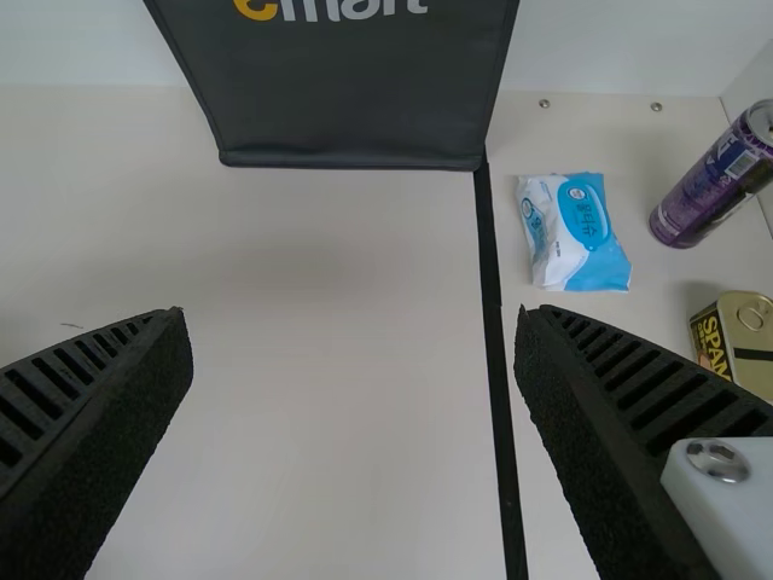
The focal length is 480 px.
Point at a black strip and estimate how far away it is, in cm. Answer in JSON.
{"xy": [487, 235], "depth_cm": 50.4}
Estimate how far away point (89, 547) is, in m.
0.073
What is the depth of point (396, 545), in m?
0.379
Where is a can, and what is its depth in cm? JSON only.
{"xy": [733, 169], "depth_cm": 39.8}
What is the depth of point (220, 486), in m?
0.395
